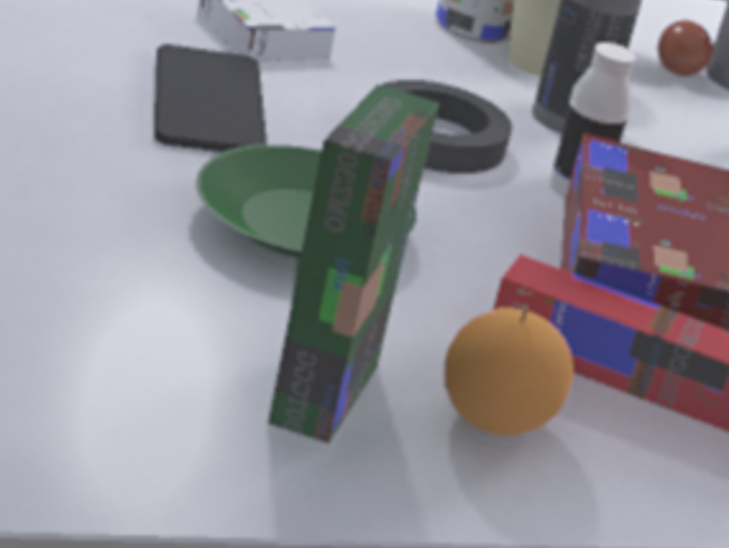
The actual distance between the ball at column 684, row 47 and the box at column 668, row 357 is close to 55.4 cm.
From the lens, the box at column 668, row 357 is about 91.7 cm away.
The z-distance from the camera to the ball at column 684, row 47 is 139.1 cm.
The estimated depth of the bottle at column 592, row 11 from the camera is 120.1 cm.
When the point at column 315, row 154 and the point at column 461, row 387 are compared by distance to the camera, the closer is the point at column 461, row 387.
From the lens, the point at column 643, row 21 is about 153.8 cm away.
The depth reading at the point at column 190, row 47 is 123.8 cm.
